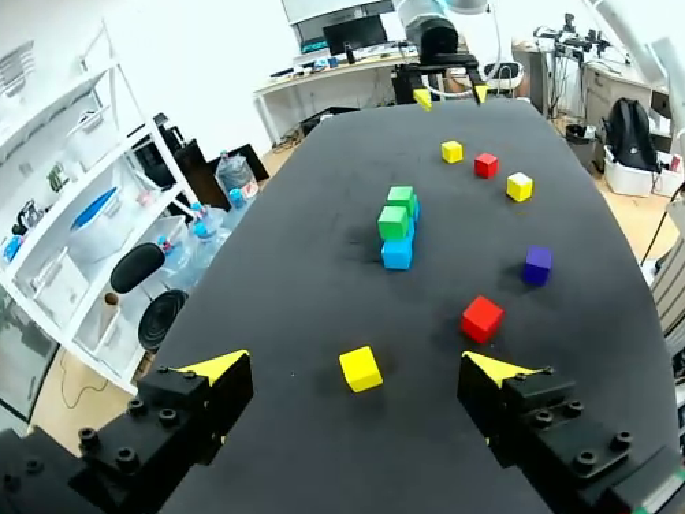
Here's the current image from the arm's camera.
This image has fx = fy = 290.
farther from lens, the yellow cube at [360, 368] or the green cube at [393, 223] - the green cube
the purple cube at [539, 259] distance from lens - 0.273 metres
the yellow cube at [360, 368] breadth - 0.031 metres
